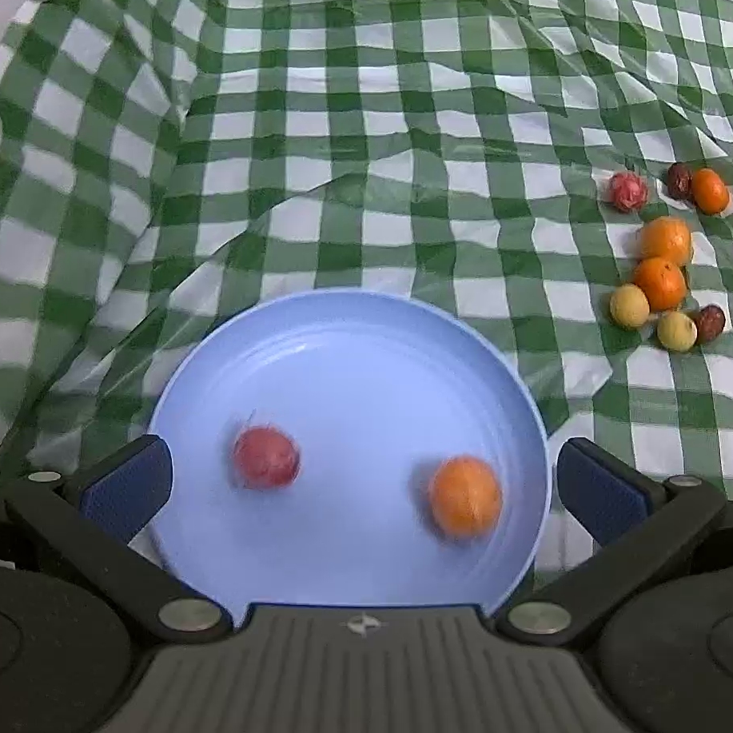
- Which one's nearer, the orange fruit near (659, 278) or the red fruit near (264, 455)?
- Going with the red fruit.
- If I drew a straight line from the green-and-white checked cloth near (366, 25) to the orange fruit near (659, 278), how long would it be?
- ~34.1 centimetres
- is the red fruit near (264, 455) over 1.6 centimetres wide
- yes
